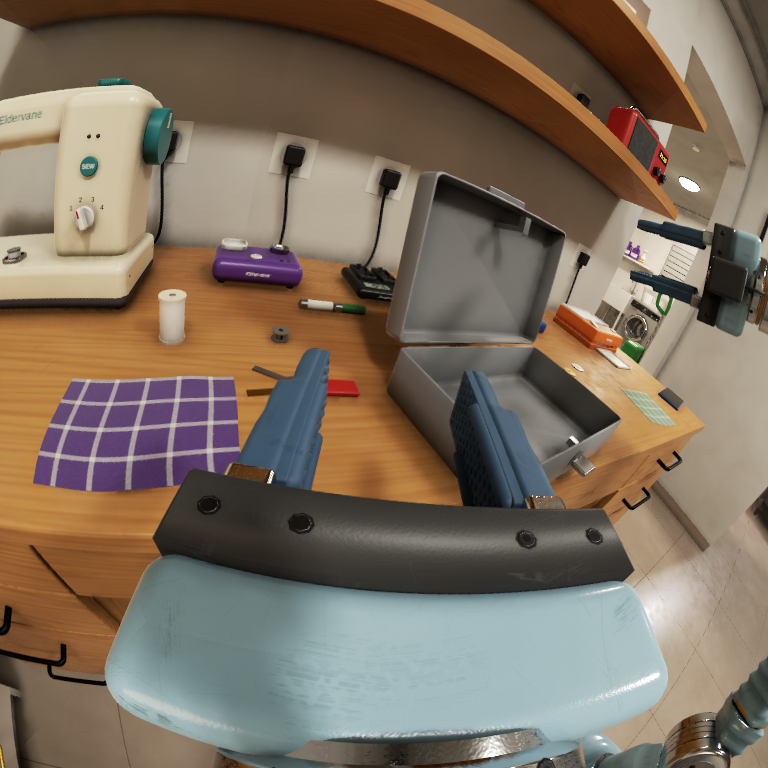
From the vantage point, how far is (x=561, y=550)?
2.31 inches

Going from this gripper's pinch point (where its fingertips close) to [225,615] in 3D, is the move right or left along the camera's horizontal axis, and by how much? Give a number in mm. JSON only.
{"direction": "left", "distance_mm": 27}

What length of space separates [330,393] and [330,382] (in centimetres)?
1.5

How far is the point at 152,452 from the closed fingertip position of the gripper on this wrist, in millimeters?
183

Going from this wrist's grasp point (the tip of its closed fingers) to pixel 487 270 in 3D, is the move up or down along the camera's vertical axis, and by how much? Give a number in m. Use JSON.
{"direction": "up", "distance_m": 0.137}

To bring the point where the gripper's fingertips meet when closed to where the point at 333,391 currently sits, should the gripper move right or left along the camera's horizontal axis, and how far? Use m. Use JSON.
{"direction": "left", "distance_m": 0.051}

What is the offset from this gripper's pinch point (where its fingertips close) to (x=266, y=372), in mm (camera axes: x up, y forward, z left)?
(13, 172, 117)

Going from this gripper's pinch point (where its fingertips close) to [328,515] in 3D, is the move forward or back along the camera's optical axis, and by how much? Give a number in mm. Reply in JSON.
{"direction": "back", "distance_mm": 93}

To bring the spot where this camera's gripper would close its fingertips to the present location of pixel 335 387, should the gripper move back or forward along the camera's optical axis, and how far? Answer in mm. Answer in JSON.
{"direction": "forward", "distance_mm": 177}

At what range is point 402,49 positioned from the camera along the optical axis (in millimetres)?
420

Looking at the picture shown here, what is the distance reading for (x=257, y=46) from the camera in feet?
1.268

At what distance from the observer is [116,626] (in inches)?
10.62

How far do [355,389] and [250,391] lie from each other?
0.327 feet

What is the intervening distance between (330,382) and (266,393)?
0.210 feet

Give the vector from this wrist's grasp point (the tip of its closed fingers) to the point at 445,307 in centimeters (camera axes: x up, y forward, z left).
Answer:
(8.7, 22.9, -6.5)

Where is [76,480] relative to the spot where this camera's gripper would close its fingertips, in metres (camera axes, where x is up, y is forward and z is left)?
(-0.062, 0.010, 0.207)

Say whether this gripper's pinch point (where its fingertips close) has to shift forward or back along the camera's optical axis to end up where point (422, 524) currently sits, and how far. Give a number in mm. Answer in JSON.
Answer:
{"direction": "back", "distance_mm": 91}

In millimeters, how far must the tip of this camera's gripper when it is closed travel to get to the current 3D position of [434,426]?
158

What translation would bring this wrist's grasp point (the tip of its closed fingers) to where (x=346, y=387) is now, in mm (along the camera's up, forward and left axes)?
(-2, 183, 40)

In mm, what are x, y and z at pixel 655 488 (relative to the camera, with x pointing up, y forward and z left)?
(-682, 1754, -1772)
